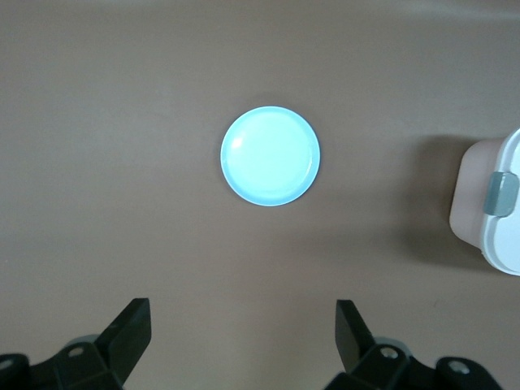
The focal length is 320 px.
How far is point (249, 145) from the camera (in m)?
0.60
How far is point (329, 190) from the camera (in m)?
0.62
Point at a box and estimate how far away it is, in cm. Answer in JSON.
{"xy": [496, 203], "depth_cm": 46.3}
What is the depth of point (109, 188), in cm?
61.6
